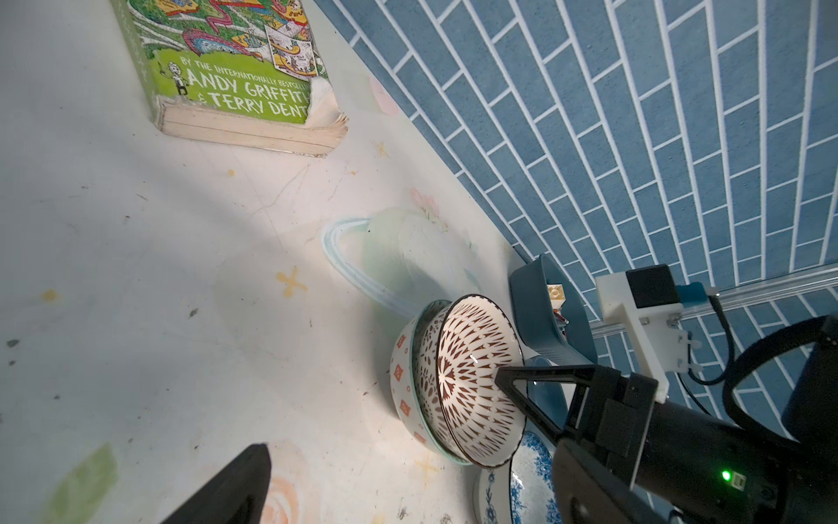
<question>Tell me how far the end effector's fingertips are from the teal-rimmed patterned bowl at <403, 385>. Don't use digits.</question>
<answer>Eleven centimetres</answer>
